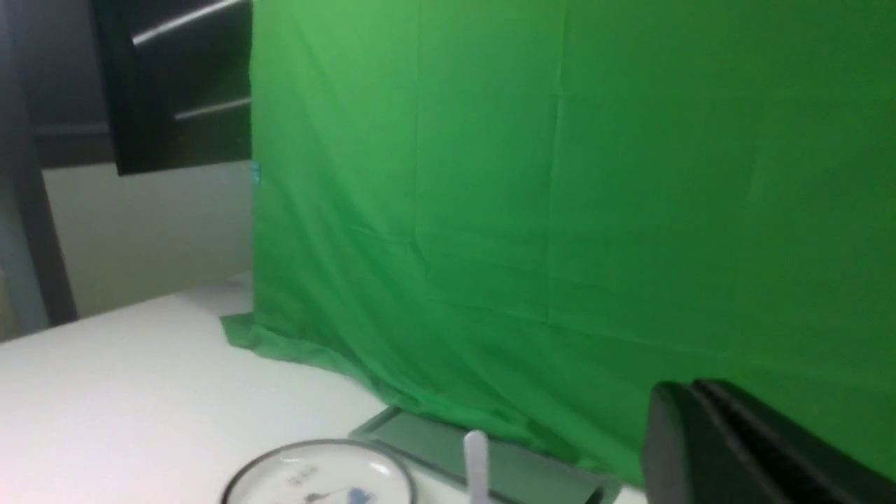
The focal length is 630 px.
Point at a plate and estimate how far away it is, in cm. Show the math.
Position in the image: (327, 471)
Endpoints: (239, 471), (407, 471)
Span in pixels = 407 - 239 = 168 px
Actual span ≈ 17.2 cm
Distance = focal length * actual span / span in pixels = 630 * 17.2 / 168 = 64.5 cm
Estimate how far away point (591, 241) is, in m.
0.673
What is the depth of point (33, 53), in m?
1.393
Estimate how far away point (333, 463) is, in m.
0.696
